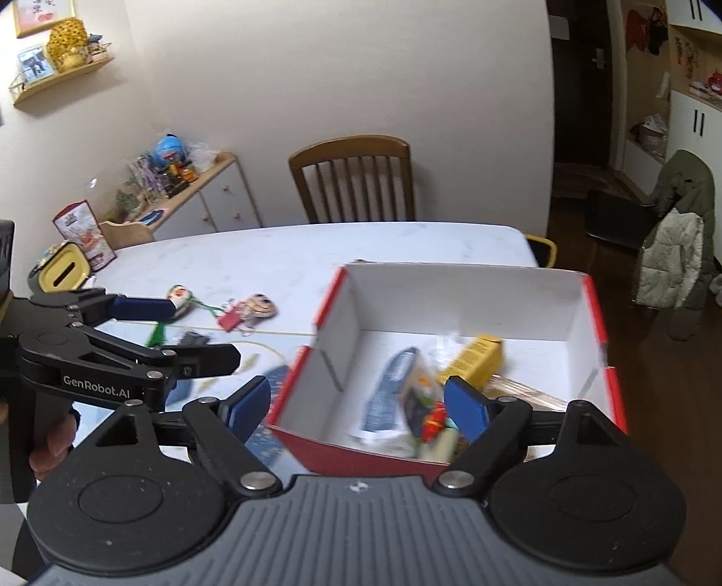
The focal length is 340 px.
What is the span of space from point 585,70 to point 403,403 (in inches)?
116.24

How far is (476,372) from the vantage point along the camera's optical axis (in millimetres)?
323

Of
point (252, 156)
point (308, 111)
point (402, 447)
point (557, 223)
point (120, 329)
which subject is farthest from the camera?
point (557, 223)

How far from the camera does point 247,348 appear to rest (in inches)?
18.51

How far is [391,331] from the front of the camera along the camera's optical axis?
0.436m

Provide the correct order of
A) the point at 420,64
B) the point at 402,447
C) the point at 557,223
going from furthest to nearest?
the point at 557,223 → the point at 420,64 → the point at 402,447

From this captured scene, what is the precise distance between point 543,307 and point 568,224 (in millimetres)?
1902

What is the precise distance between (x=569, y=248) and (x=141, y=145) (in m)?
2.222

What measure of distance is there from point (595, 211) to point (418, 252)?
104.6cm

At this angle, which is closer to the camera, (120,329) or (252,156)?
(120,329)

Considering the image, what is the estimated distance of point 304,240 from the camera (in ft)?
2.165

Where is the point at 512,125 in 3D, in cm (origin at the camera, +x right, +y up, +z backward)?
(55.8, 62.9, -100.6)

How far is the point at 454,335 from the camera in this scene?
1.328ft

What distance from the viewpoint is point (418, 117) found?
1.072m

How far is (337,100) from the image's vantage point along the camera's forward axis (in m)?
1.077

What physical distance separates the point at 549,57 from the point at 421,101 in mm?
510

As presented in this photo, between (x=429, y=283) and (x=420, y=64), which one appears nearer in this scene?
(x=429, y=283)

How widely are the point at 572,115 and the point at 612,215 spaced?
1660 mm

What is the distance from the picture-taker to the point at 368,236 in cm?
62.5

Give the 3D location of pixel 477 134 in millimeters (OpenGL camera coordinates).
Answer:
(435, 604, -1064)

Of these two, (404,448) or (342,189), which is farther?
(342,189)

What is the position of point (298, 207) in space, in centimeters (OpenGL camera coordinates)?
(-26.0, 41.1, -142.9)

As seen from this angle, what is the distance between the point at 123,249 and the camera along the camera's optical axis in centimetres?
89.6
